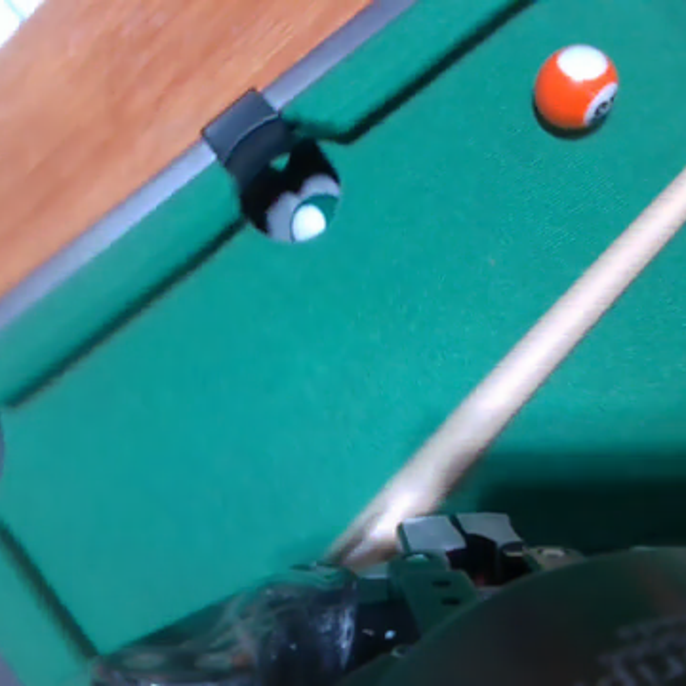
Q: Edge to edge, how wide is the ball at (580, 79) (mm)?
A: 27 mm
Q: So how far away from us is the pale cue shaft in this picture (mm)?
A: 279 mm
